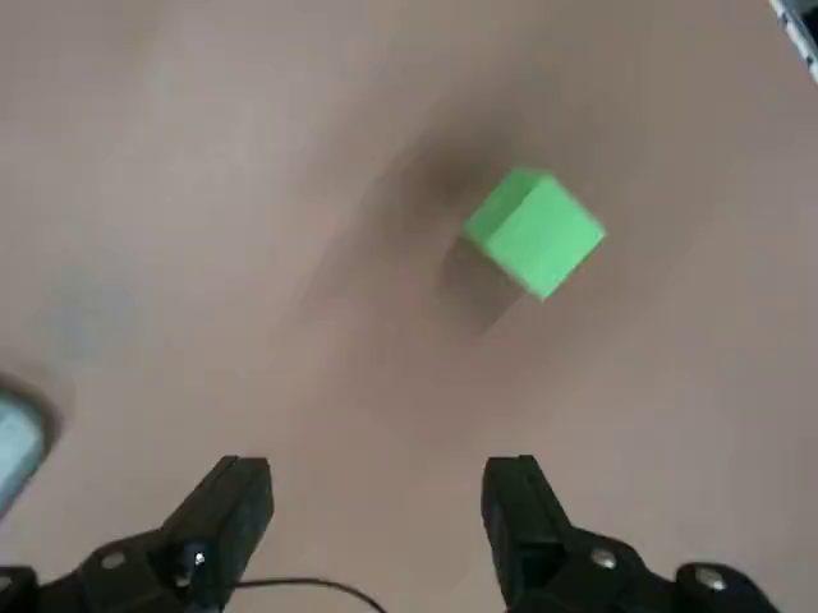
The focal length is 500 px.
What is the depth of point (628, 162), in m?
0.367
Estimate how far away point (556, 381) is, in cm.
42.8
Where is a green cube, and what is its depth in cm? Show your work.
Pixel: (533, 233)
Endpoints: (493, 191), (575, 267)
Span in pixels = √((575 - 493)² + (267 - 191)²) = 112 px
Actual span ≈ 7.8 cm
Distance = focal length × actual span / span in pixels = 500 × 7.8 / 112 = 34.8 cm
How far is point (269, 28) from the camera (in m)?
0.305
